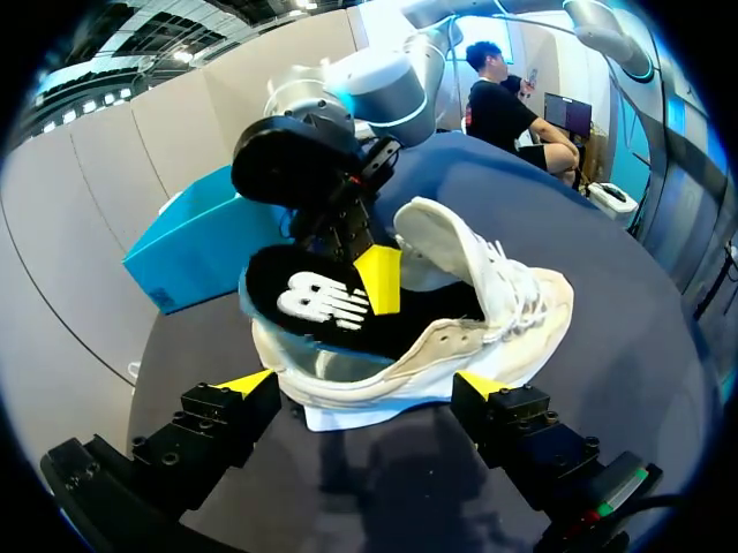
Looking at this photo, what's the depth of the spot at pixel 441,346?

12.3 cm.

How far does the spot at pixel 401,164 lie from the point of view of this shot?

60.6 cm.

Is the spot at pixel 484,326 or is the spot at pixel 251,342 the farther one from the camera?

The spot at pixel 251,342.

depth of the spot at pixel 476,168

52.5 cm.

Estimate the camera's range to the spot at pixel 361,244.

15.9 cm.

Let me know the depth of the spot at pixel 164,247.

26.4 cm.

